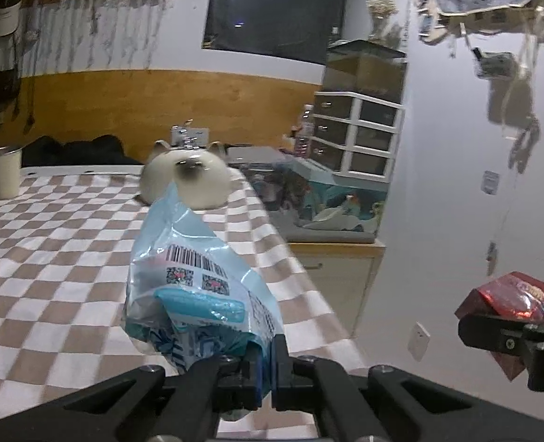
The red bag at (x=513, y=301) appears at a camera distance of sixteen centimetres.
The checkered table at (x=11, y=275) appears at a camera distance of thirty-three centimetres.
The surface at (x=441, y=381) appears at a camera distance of eighty-seven centimetres.
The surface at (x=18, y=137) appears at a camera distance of one hundred thirty-three centimetres.
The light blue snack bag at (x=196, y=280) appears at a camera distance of twelve centimetres.
